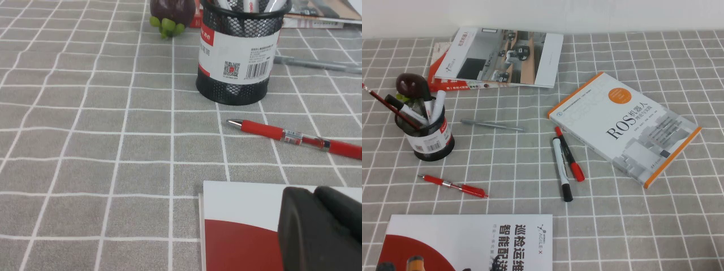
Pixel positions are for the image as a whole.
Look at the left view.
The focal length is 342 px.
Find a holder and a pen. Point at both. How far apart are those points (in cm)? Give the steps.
Holder: at (240, 56), depth ≈ 34.2 cm
Pen: at (294, 136), depth ≈ 33.2 cm
Gap across the image ≈ 9.4 cm
Depth gap = 34.2 - 33.2 = 1.0 cm
Distance = √(gap across the image² + depth gap²) = √(9.4² + 1.0²) = 9.5 cm
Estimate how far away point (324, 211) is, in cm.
9.3
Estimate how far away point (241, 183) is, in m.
0.29
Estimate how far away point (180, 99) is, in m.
0.39
